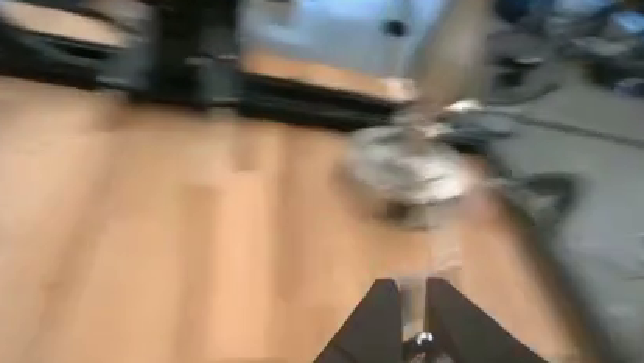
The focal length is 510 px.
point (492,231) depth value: 49.1cm
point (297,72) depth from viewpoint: 64.7cm
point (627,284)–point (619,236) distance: 33.1cm
